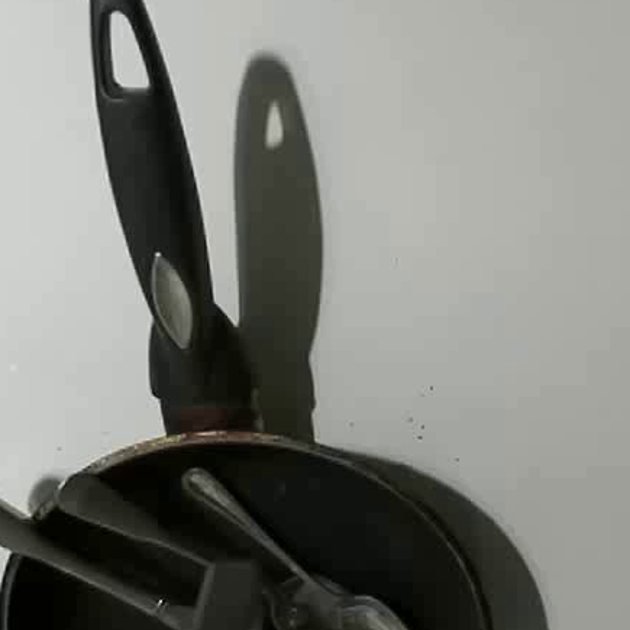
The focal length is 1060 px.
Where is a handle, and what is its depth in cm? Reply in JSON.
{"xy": [199, 374], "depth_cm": 38.6}
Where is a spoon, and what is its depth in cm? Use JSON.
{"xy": [346, 613], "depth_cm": 44.8}
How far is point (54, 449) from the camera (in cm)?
45.3
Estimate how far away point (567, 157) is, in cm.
39.1
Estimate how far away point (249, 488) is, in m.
0.432
